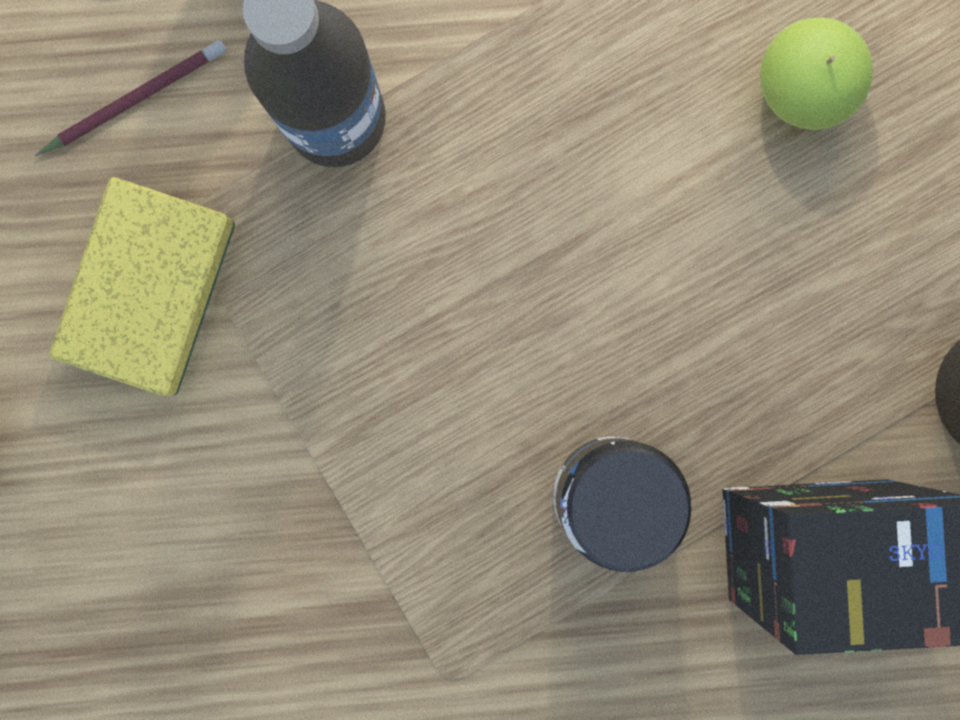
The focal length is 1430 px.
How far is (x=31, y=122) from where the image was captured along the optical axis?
831mm

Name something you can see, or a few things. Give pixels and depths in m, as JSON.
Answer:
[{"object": "jar", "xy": [622, 503], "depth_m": 0.724}, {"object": "sponge", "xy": [142, 287], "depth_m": 0.797}]

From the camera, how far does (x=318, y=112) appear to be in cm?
68.5

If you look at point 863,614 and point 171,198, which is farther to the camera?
point 171,198

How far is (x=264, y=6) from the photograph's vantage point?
599 millimetres

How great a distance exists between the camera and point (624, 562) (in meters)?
0.72

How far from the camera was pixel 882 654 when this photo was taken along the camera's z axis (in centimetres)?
82.4

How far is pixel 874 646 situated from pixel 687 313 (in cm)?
24.6

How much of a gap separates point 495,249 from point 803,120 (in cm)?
18.8

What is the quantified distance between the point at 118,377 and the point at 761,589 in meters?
0.37

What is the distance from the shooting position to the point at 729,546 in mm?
811

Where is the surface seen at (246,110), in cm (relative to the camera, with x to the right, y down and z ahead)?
(-13.6, -14.5, 83.1)

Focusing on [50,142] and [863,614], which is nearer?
[863,614]

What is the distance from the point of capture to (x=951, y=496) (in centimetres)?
69.1

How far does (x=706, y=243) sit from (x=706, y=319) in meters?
0.04

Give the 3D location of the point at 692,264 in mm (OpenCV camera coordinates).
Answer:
(123, -56, 828)

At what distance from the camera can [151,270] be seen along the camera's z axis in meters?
0.80

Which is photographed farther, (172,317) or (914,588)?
(172,317)
